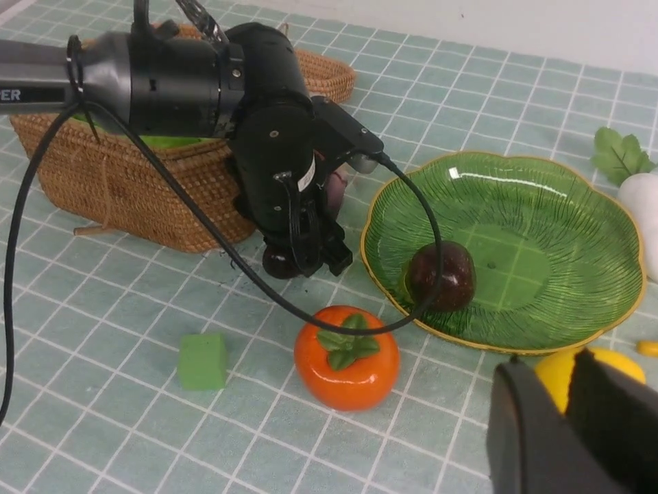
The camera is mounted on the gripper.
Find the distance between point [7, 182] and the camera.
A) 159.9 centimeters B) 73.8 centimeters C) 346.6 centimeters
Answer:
B)
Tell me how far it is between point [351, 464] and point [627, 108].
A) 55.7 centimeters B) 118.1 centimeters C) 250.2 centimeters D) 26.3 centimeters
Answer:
A)
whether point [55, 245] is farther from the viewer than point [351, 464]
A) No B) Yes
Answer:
B)
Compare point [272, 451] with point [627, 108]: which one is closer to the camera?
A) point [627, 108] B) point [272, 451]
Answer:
B)
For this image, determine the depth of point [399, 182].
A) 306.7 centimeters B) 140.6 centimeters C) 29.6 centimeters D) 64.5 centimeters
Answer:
D)
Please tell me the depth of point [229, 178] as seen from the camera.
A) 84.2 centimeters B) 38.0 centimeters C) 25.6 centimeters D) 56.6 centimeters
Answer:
D)
